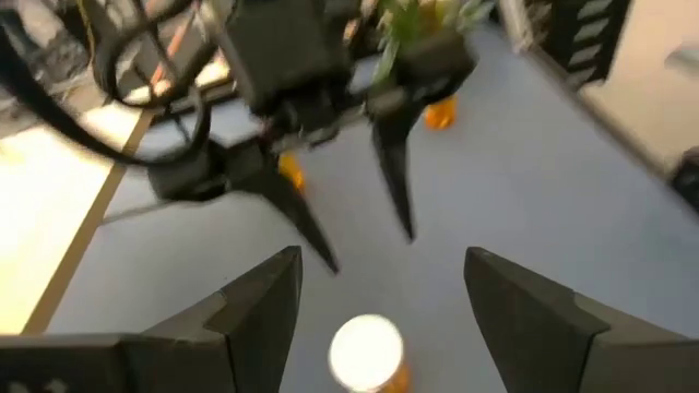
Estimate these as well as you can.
Give the two-axis move, ignoring depth, that centers the gripper on the bottle. (in m) No need to be exact.
=> Correction is 0.00 meters to the left and 0.11 meters down.
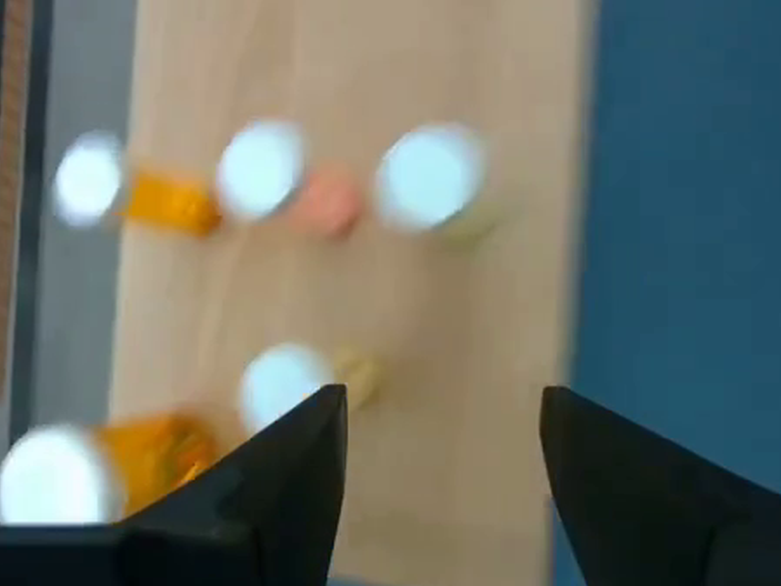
Give the two-axis move, ignoring depth, that centers the gripper on the bottles at (x=260, y=167). (in m) No need to be exact.
=> Correction is 0.05 meters to the left and 0.04 meters up.
